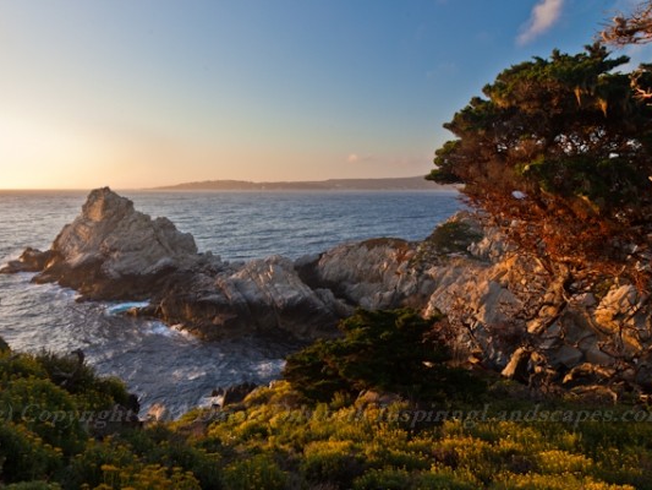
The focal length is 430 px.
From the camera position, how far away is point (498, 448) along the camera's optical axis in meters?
10.1

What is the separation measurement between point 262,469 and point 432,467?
3358 mm

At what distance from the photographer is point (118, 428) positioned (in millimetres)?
10578

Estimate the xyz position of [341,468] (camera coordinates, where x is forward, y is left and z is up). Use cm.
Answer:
(924, -34, -482)

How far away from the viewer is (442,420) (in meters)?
12.4

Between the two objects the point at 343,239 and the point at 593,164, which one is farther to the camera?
the point at 343,239

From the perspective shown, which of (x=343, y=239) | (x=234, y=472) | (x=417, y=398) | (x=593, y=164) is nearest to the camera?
(x=234, y=472)

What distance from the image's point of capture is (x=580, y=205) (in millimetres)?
11288

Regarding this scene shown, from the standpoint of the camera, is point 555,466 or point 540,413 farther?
point 540,413

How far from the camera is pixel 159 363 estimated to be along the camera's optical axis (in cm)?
2945

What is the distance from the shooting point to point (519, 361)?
16.7 m

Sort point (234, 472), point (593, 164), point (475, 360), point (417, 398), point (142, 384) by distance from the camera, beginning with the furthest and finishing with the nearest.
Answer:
point (142, 384)
point (475, 360)
point (417, 398)
point (593, 164)
point (234, 472)

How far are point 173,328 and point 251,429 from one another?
80.6 ft

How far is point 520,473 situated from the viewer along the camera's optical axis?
8.96 meters

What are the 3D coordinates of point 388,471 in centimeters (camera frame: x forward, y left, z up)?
(855, -124, -451)

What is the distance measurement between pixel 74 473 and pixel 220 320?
29864mm

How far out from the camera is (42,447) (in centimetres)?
709

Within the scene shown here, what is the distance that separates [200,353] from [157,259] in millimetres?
20959

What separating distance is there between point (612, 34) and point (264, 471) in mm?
10576

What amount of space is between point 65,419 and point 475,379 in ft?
37.5

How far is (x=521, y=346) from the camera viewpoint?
1583cm

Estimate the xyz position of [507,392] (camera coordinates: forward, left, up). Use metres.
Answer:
(14.70, -6.20, -5.05)

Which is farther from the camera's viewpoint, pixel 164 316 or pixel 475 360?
pixel 164 316
